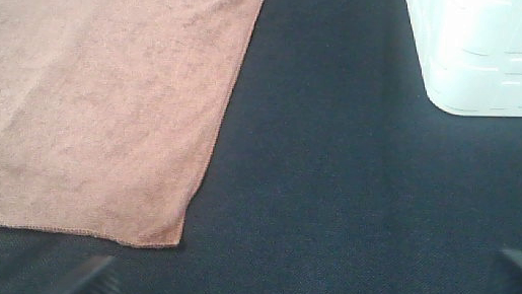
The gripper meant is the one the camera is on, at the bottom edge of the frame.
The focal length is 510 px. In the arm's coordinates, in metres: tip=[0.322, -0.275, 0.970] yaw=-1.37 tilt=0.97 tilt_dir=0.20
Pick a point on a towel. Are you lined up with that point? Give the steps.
Towel: at (109, 75)
Spot straight below the gripper: below the image
Error right in the image ≈ -0.179 m
Error up in the image ≈ 0.313 m
Image right, in the arm's axes = (cos(yaw), sin(yaw)) = (cos(-1.37), sin(-1.37)) = (0.199, -0.980)
Image up, in the arm's axes = (-sin(yaw), cos(yaw)) = (0.980, 0.199)
Move = error right × image right + error up × image up = -0.179 × (0.199, -0.980) + 0.313 × (0.980, 0.199) = (0.271, 0.238) m
Goal = tip + move = (0.322, -0.275) + (0.271, 0.238) = (0.593, -0.037) m
Distance to move = √(0.271² + 0.238²) = 0.361 m
Lined up (within 0.02 m)? 0.361 ≥ 0.02, so no
